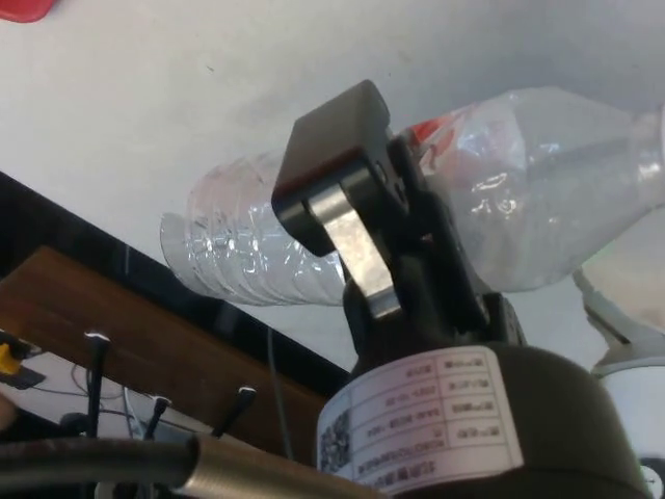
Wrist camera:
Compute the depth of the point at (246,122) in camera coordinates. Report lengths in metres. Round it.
0.47 metres

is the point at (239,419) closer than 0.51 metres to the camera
No

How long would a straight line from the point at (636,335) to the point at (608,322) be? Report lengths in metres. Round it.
0.03 metres

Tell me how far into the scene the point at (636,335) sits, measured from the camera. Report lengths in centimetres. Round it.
59 centimetres

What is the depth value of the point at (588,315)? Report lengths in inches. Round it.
23 inches

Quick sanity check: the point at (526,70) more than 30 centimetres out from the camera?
Yes

